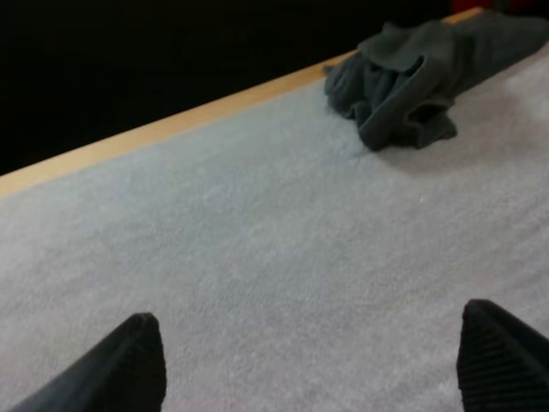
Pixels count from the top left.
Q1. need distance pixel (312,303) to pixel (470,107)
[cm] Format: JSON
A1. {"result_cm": 36.6}

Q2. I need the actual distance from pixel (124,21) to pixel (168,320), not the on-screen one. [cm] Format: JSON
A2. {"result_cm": 74.2}

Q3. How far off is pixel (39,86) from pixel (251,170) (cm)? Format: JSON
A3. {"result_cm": 59.4}

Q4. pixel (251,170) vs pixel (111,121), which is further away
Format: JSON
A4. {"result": "pixel (111,121)"}

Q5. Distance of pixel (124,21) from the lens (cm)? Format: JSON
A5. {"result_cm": 101.6}

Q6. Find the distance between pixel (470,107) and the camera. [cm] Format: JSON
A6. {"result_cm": 67.4}

